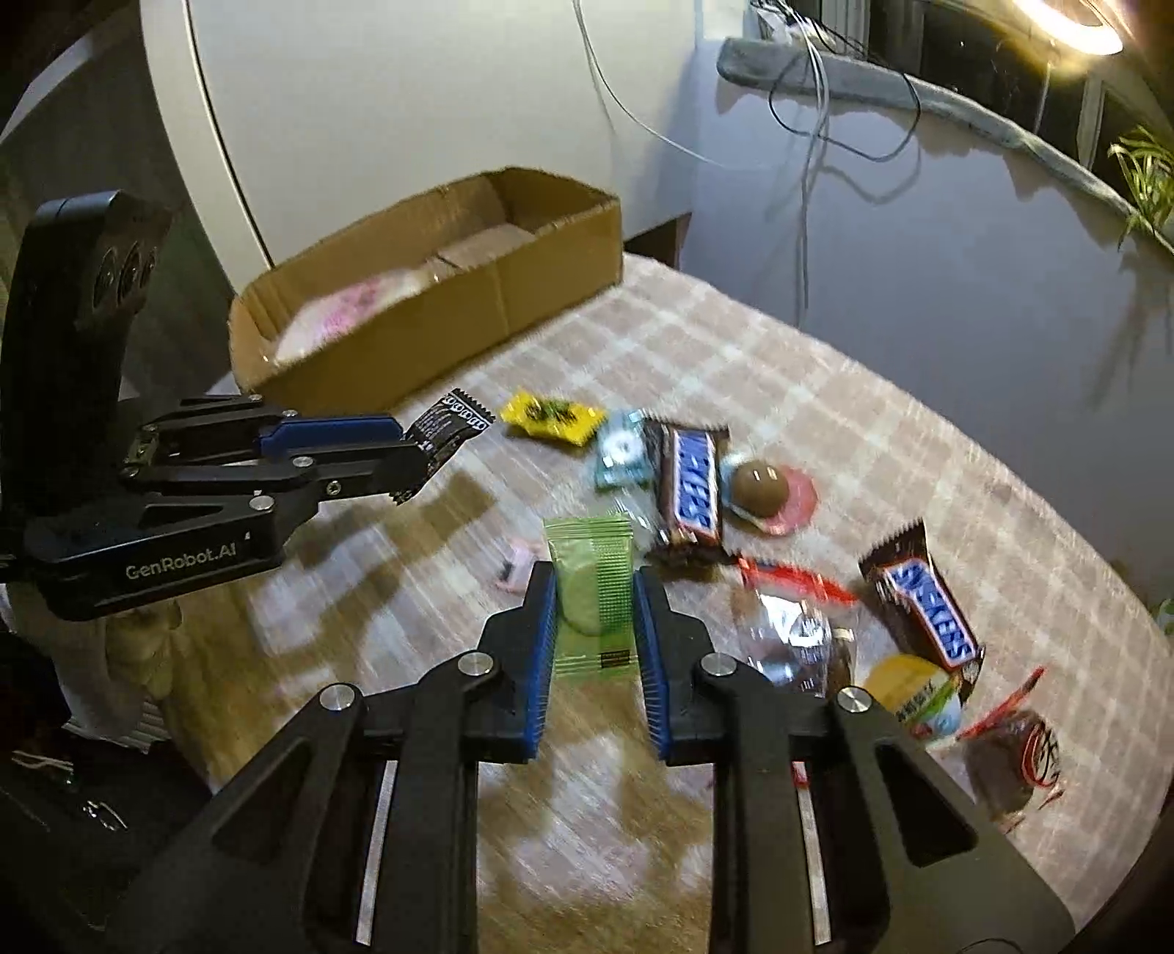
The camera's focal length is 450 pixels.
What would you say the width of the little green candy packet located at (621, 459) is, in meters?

0.022 meters

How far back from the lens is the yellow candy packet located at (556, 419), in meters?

0.219 meters

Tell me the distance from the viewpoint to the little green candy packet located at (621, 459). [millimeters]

207 millimeters

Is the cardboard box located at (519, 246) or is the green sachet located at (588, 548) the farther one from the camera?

The cardboard box

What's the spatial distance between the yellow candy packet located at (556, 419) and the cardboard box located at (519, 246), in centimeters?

10.0 centimeters

